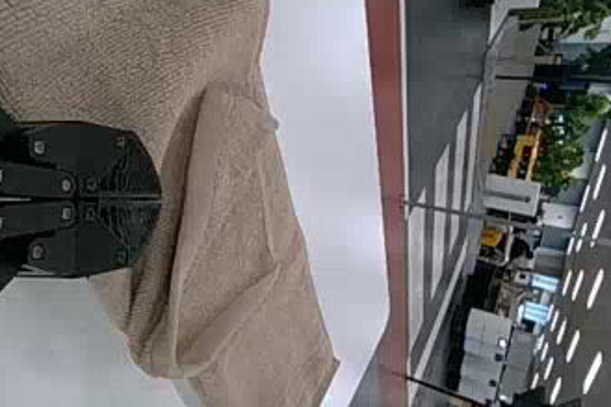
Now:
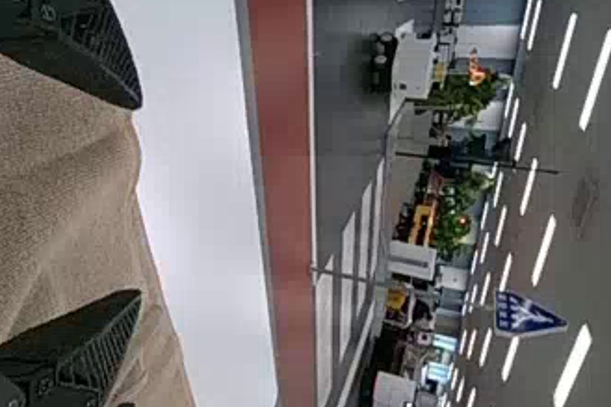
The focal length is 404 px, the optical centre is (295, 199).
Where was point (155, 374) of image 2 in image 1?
[284, 268]
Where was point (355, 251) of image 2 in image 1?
[449, 186]
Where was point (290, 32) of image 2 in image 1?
out of view
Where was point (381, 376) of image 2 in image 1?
[474, 312]
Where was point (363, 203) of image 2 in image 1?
[457, 134]
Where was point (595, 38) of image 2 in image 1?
out of view
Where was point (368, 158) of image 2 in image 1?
[464, 85]
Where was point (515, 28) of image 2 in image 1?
out of view
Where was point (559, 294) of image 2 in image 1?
out of view
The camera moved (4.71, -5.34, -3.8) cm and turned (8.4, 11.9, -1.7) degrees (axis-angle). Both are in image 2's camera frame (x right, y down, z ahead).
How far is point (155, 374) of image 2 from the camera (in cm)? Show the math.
Match in image 1: (284, 268)
Lens distortion: small
Corrected for the turn = (284, 268) rotated by (-8.4, -11.9, 1.7) degrees = (193, 332)
Parallax in y = 332 - 374 = -42 px
Pixels from centre = 332 - 199 = 133 px
Depth = (focal length * move down - pixels from centre * move ahead) / parallax = (404 * (-5.34) - 133 * (-3.8)) / (-42) = (-2157.36 - (-505.4)) / (-42) = -1651.96 / (-42) = 39.3 cm
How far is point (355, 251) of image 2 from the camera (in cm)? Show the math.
Match in image 1: (449, 186)
Lens distortion: small
Corrected for the turn = (449, 186) rotated by (-8.4, -11.9, 1.7) degrees = (359, 248)
Parallax in x = 359 - 355 = 4 px, too small to triangulate
Depth by eye ≈ 547.5 cm
